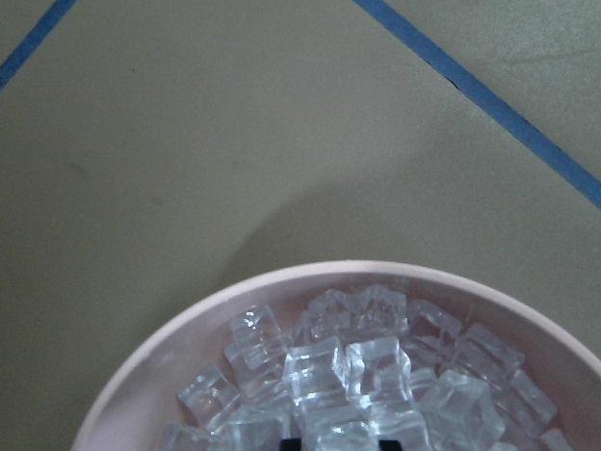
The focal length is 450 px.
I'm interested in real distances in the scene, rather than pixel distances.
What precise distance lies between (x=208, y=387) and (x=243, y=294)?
76mm

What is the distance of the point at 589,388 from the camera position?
0.469ft

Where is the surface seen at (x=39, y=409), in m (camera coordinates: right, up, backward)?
(-0.147, -0.103, -0.250)

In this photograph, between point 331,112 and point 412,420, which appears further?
point 331,112

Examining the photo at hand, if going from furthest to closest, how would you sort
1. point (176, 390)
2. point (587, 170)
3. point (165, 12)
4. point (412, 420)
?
point (165, 12) → point (587, 170) → point (176, 390) → point (412, 420)

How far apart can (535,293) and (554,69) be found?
0.376ft

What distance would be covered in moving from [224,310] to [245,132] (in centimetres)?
11.4

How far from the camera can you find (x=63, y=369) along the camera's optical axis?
24.9 centimetres

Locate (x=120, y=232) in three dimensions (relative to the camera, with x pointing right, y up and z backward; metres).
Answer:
(-0.099, -0.004, -0.246)

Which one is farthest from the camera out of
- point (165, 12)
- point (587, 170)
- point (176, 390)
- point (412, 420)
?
point (165, 12)

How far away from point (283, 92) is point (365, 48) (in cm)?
4.9

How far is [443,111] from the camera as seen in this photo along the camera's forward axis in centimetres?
23.1

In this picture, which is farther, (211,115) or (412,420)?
(211,115)

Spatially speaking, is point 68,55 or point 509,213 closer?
point 509,213

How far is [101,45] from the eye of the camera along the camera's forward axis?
0.814ft

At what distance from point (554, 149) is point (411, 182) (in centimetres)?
7.3

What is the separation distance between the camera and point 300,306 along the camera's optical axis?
196 millimetres

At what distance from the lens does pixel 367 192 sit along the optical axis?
234 mm

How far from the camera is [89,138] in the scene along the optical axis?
0.815 feet

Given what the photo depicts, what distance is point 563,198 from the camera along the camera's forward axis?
22.5 centimetres

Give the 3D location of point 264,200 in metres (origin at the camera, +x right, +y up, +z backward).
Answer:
(-0.019, 0.013, -0.239)

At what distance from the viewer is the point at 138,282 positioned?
0.24 m

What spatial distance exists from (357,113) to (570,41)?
0.11 m
